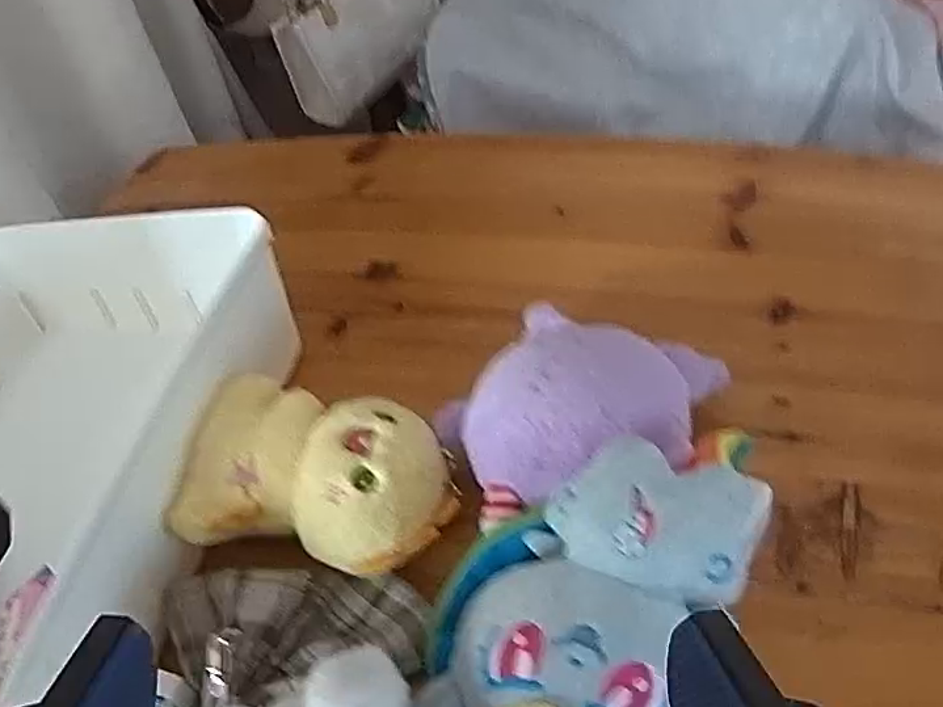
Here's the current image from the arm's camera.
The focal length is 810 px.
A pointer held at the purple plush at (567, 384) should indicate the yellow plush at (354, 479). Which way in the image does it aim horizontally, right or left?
Left
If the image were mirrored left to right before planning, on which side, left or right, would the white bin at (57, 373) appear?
Right
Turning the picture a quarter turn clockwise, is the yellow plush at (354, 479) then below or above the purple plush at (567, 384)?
Above
